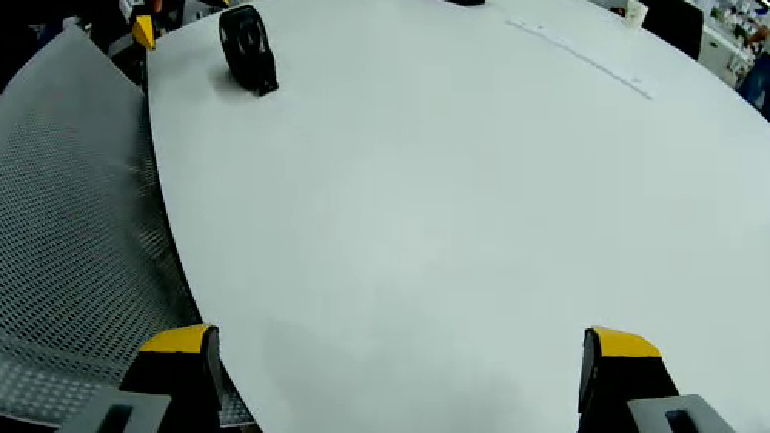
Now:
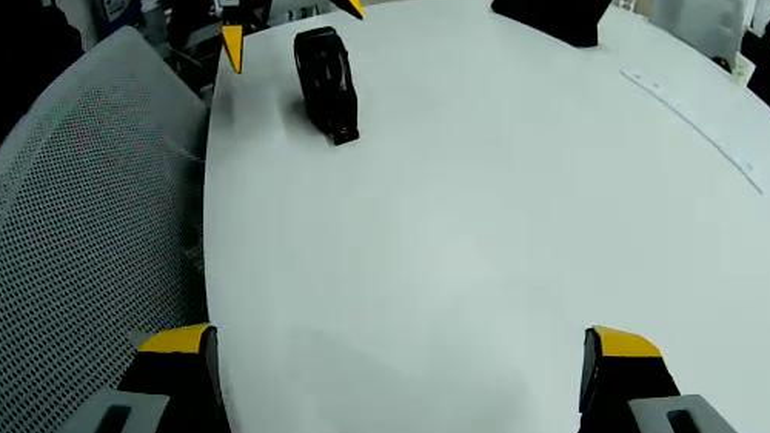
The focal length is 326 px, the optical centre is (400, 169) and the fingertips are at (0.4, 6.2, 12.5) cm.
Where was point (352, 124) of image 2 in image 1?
[272, 76]
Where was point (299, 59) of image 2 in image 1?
[224, 32]
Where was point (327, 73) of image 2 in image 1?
[249, 38]
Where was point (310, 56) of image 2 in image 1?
[235, 27]
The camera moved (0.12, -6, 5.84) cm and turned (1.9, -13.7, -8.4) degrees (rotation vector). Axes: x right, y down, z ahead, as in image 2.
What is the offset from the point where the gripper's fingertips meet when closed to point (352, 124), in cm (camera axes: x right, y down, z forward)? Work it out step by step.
Match in image 1: (272, 76)
Lens distortion: too large to triangulate
Depth by eye: about 29.5 cm
Right of the camera = (x - centre x) * depth / focal length = (352 - 400) * 29.5 / 326 = -4.3 cm
Down from the camera = (y - centre y) * depth / focal length = (124 - 169) * 29.5 / 326 = -4.1 cm
From the fingertips = (right, down, depth) - fingertips = (-4.3, -4.1, 29.5) - (0.4, 6.2, 12.5) = (-4.7, -10.3, 17.0) cm
Between the fingers? no
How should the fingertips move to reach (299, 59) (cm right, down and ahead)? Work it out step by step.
Match in image 1: (224, 32)
Lens distortion: too large to triangulate
Depth by eye: about 30.0 cm
Right of the camera: about -10.0 cm
Down from the camera: about -10.9 cm
From the fingertips = (right, down, depth) - fingertips = (-10.0, -10.9, 30.0) - (0.4, 6.2, 12.5) = (-10.4, -17.1, 17.5) cm
Between the fingers? no
